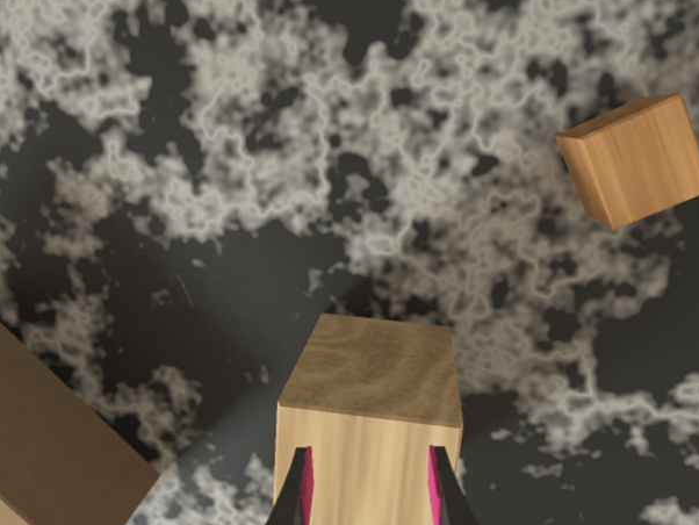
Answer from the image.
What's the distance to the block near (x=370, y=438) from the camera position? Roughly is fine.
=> Around 149mm
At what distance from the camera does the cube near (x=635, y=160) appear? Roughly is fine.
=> Around 161mm
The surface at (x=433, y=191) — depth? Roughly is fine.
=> Around 201mm
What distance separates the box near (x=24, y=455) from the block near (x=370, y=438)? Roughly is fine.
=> Around 140mm
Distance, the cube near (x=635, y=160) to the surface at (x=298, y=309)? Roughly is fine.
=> Around 130mm
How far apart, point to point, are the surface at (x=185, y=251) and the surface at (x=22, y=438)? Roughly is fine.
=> Around 91mm
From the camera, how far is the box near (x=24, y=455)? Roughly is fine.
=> Around 206mm
